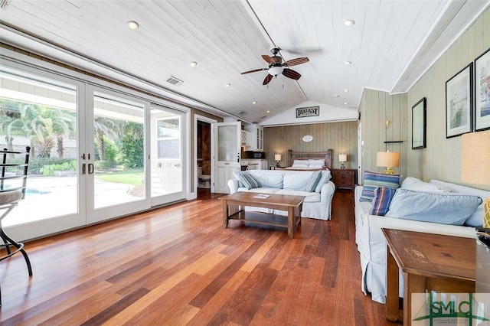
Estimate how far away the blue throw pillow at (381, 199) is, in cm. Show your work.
Opposite edges: (386, 187), (379, 216)
Actual span ≈ 24.8 cm
Span in the image = sqrt((386 - 379)^2 + (216 - 187)^2) = 30 px
Focal length ≈ 220 px
Distance from the camera = focal length * actual span / span in the image = 220 * 24.8 / 30 = 181.9 cm
